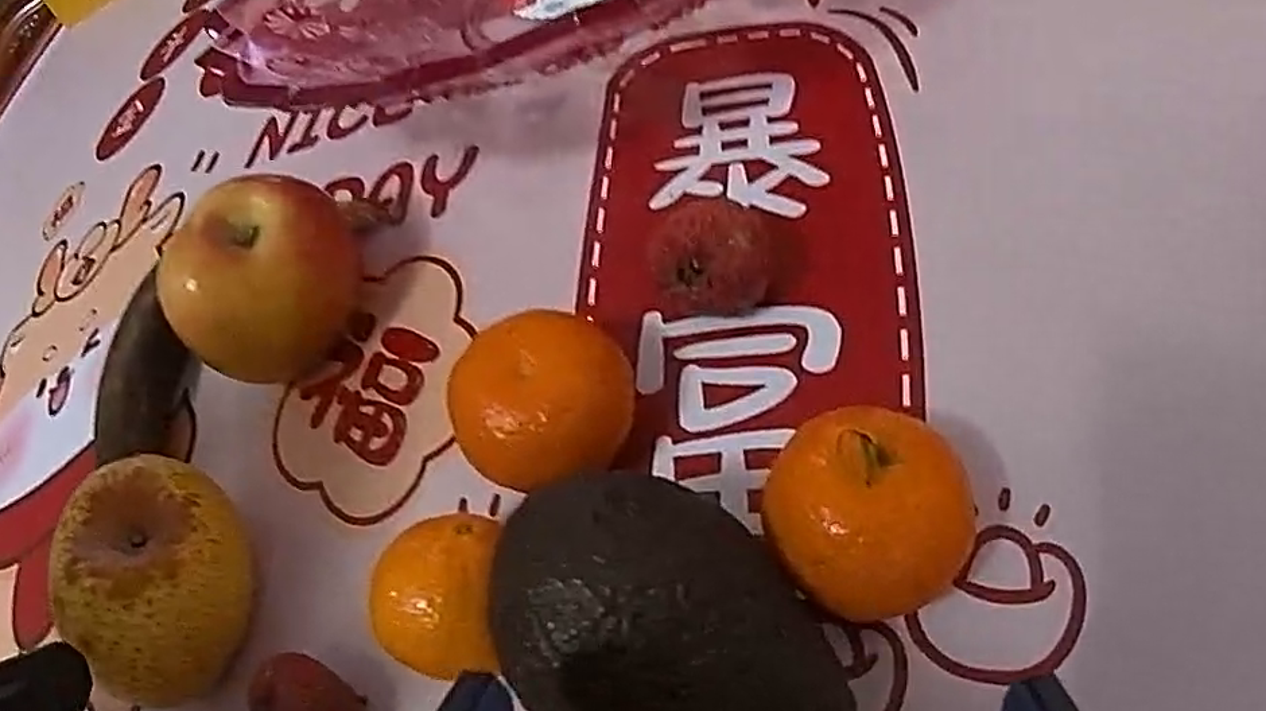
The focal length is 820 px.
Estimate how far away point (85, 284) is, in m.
0.294
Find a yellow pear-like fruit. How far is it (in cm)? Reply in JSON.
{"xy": [151, 556], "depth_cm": 17.0}
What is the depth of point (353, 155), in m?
0.279
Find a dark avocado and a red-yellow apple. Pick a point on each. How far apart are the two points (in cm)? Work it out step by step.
Dark avocado: pixel (653, 634), depth ~ 14.1 cm
Red-yellow apple: pixel (256, 282), depth ~ 20.0 cm
Offset across the image ~ 14.9 cm
Depth offset = 20.0 - 14.1 = 5.9 cm
Total distance = sqrt(offset across the image**2 + depth offset**2) = sqrt(14.9**2 + 5.9**2) = 16.0 cm
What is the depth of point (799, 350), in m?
0.213
